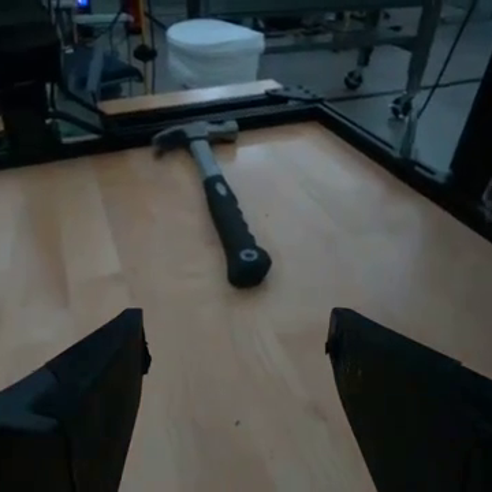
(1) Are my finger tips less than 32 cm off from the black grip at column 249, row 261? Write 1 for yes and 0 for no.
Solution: 1
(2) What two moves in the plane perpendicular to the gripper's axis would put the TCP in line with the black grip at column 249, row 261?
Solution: right 3.2 cm and down 7.0 cm
